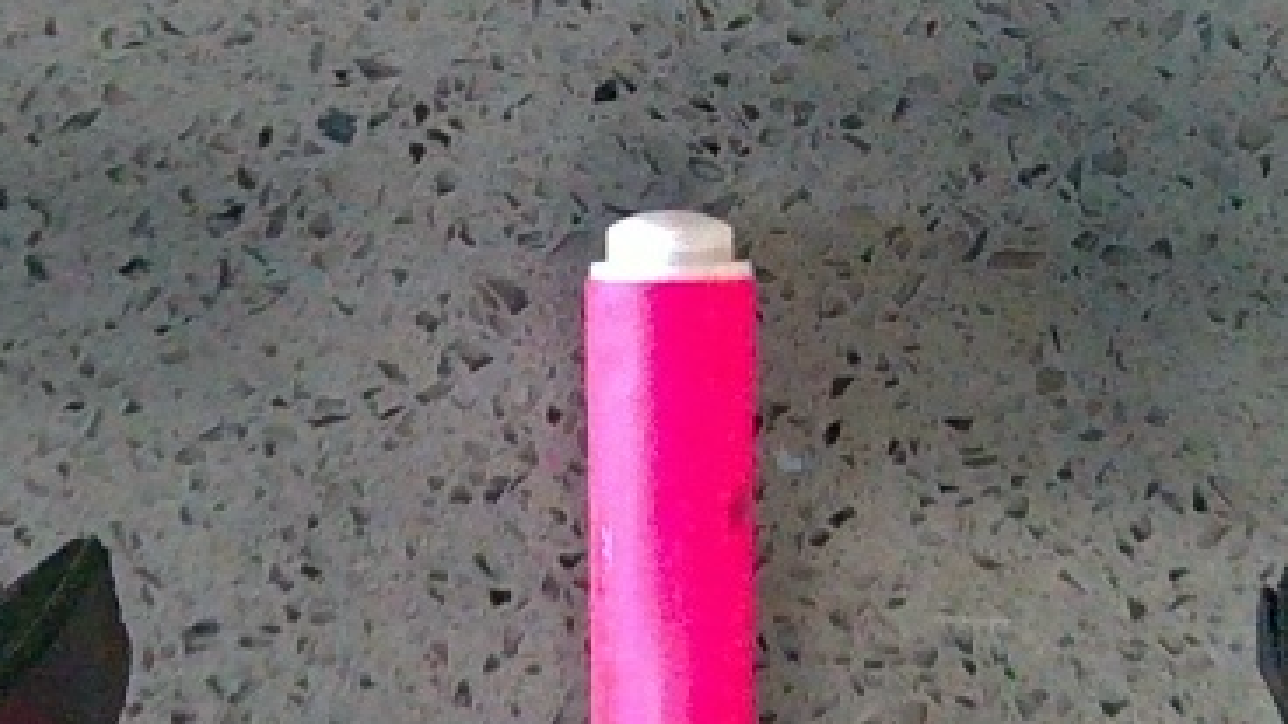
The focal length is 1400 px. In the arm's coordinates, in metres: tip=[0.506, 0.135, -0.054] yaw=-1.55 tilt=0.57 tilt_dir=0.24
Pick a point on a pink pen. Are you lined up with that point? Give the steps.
Pink pen: at (666, 295)
Spot straight below the gripper: (684, 539)
Offset right in the image ≈ -0.002 m
Offset up in the image ≈ 0.021 m
Image right, in the arm's axes = (cos(yaw), sin(yaw)) = (cos(-1.55), sin(-1.55)) = (0.021, -1.000)
Image up, in the arm's axes = (-sin(yaw), cos(yaw)) = (1.000, 0.021)
Move = offset right × image right + offset up × image up = -0.002 × (0.021, -1.000) + 0.021 × (1.000, 0.021) = (0.021, 0.002) m
Goal = tip + move = (0.506, 0.135) + (0.021, 0.002) = (0.527, 0.137) m
Distance to move = √(0.021² + 0.002²) = 0.021 m
Lined up (within 0.02 m)? 0.021 ≥ 0.02, so no
